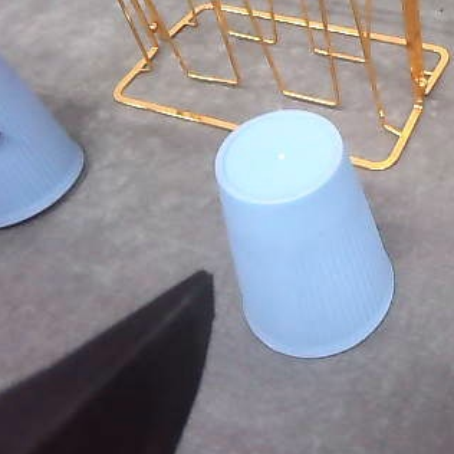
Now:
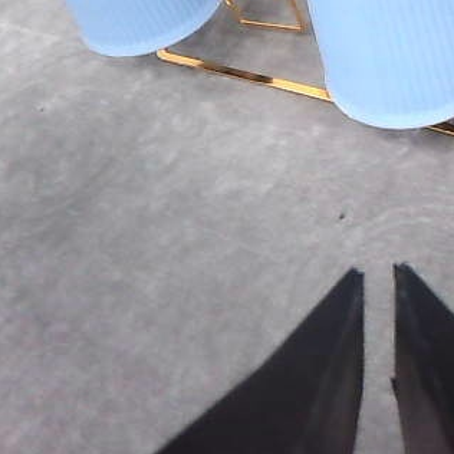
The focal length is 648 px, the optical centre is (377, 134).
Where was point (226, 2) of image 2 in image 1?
[173, 58]
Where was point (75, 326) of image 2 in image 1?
[41, 308]
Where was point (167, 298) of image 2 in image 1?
[121, 284]
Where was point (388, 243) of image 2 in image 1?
hidden
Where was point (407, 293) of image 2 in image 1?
on the gripper
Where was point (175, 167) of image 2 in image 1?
[128, 187]
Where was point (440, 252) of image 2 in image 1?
hidden
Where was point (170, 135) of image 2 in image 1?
[123, 163]
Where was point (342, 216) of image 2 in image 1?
hidden
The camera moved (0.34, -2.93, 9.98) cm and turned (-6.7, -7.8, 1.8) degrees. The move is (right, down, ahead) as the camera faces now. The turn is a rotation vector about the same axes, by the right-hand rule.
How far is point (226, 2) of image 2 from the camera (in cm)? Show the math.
In image 1: (173, 58)
Lens distortion: small
Corrected for the turn = (173, 58) rotated by (6.7, 7.8, -1.8) degrees = (260, -11)
Shift in x = 260 - 226 = 34 px
Pixels from centre = 260 - 377 = -117 px
Depth = (focal length * move right - pixels from centre * move ahead) / shift = (648 * 0.34 - (-117) * 9.98) / 34 = (220.32 - (-1167.66)) / 34 = 1387.98 / 34 = 40.8 cm
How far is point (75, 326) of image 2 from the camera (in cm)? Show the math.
In image 1: (41, 308)
Lens distortion: small
Corrected for the turn = (41, 308) rotated by (6.7, 7.8, -1.8) degrees = (157, 230)
Shift in y = 230 - 326 = -96 px
Pixels from centre = 230 - 134 = 96 px
Depth = (focal length * move down - pixels from centre * move ahead) / shift = (648 * (-2.93) - 96 * 9.98) / (-96) = (-1898.64 - 958.08) / (-96) = -2856.72 / (-96) = 29.8 cm
